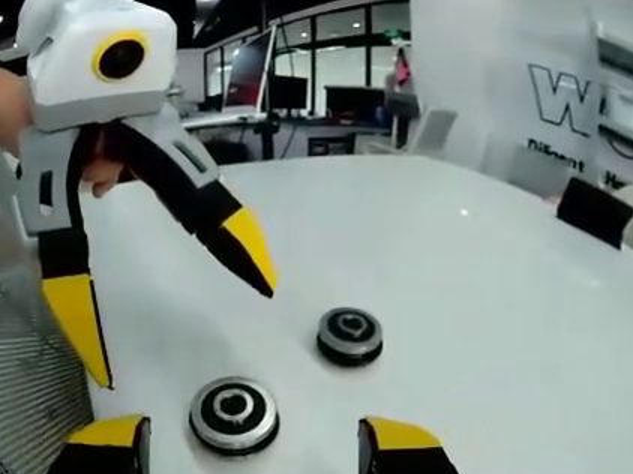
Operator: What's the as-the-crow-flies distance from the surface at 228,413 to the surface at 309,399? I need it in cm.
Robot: around 5.2 cm
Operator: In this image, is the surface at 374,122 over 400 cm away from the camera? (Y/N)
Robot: N
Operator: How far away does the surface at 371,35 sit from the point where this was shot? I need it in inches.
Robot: around 123.4 in
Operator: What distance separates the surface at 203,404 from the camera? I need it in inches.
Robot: around 5.1 in
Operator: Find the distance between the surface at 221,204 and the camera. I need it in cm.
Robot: around 16.2 cm
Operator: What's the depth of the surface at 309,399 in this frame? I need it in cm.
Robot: around 16.2 cm
